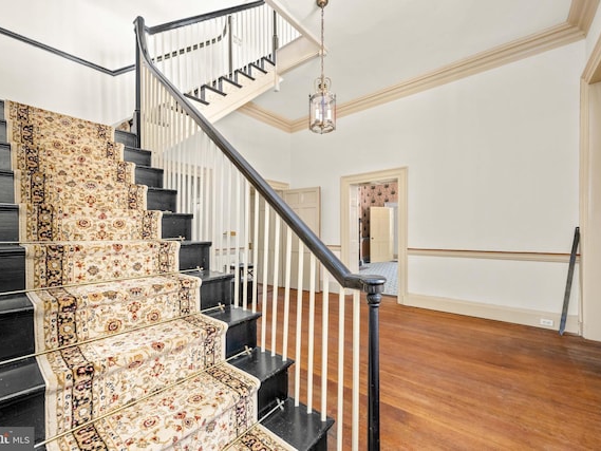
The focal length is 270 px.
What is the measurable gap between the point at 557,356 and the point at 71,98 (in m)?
5.46

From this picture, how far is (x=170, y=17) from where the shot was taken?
3596 mm

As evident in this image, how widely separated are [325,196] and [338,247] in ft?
3.16

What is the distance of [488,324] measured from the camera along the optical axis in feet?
10.2

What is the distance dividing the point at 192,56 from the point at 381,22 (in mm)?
2178

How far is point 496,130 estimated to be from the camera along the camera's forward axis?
3.28 m

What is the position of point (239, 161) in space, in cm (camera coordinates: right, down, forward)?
(-36, -38, 156)

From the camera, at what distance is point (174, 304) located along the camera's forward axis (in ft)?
4.80

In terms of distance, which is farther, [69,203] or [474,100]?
[474,100]

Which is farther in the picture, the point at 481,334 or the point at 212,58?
the point at 212,58

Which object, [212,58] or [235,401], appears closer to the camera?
[235,401]

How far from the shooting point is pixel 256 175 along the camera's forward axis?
1.48 metres

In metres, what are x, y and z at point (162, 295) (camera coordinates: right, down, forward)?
(-0.73, 0.37, 1.41)

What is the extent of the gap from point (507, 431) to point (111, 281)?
234cm

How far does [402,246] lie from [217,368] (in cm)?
330

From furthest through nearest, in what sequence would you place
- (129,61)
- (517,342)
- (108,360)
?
(129,61) → (517,342) → (108,360)

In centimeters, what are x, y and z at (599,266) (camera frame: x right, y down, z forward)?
(291, 40, 261)

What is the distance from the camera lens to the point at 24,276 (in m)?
1.21

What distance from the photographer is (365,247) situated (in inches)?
366

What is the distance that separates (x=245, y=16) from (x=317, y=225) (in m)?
3.25

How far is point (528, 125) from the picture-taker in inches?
122

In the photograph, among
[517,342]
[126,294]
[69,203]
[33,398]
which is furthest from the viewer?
[517,342]

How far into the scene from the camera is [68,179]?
1.81 m
